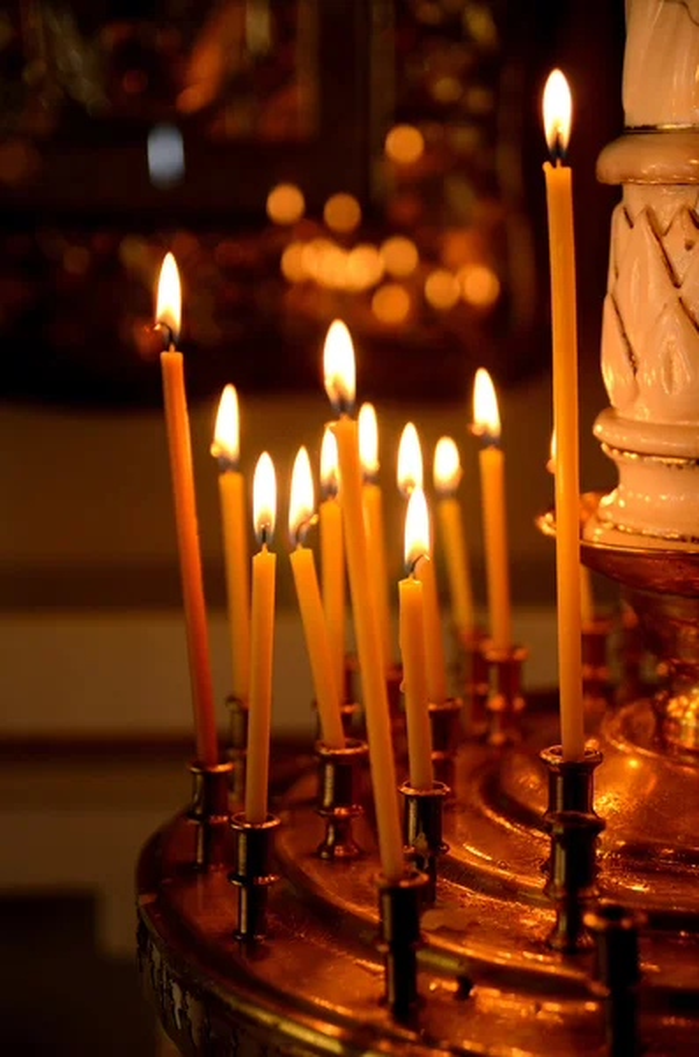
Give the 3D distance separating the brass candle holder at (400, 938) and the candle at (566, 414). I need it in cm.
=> 14.1 cm
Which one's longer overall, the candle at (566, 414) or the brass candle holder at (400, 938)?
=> the candle
